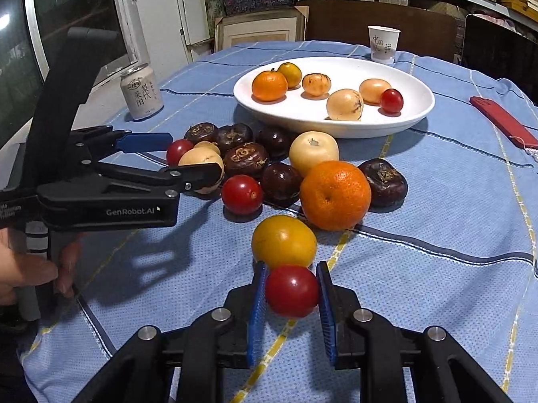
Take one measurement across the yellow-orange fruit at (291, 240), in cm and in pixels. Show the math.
Real size ≈ 3.7 cm
Opposite edges: (251, 243), (316, 239)
Apparent size = √((316 - 251)² + (243 - 239)²) = 65 px
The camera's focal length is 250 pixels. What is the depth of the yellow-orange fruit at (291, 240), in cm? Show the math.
Distance = focal length · real size / apparent size = 250 · 3.7 / 65 = 14.2 cm
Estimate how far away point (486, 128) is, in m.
0.264
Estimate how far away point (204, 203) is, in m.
0.200
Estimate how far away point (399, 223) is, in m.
0.171
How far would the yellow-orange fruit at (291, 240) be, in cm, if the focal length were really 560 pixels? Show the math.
Distance = focal length · real size / apparent size = 560 · 3.7 / 65 = 31.9 cm
